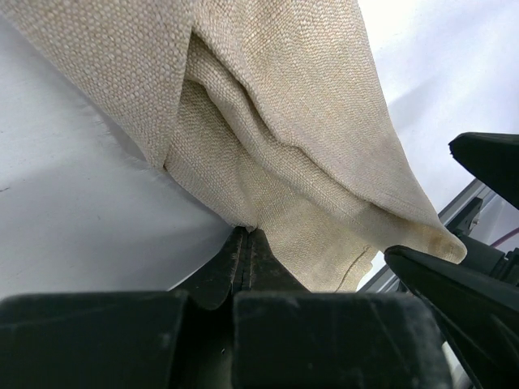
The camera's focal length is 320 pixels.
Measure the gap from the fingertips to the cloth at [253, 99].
7.0 cm

